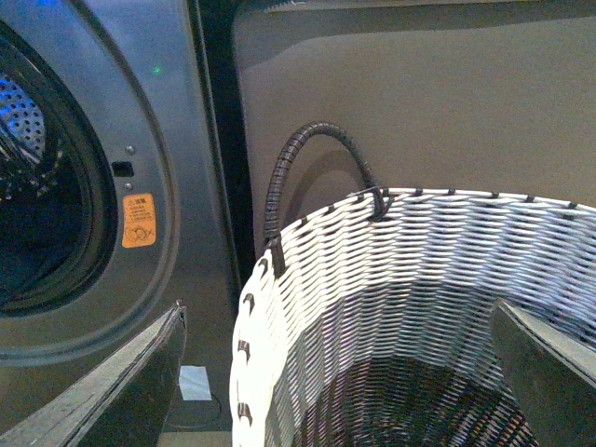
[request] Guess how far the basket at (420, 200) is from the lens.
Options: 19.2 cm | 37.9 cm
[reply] 37.9 cm
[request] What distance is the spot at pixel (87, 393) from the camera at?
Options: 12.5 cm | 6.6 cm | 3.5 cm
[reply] 6.6 cm
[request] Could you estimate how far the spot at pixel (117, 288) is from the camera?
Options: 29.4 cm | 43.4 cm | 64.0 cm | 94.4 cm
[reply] 43.4 cm
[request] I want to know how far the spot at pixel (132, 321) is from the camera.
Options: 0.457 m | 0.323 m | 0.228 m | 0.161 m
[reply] 0.457 m
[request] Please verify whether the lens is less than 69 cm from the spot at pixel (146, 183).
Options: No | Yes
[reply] Yes
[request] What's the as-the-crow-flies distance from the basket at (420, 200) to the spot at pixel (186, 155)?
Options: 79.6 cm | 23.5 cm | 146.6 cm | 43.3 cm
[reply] 23.5 cm
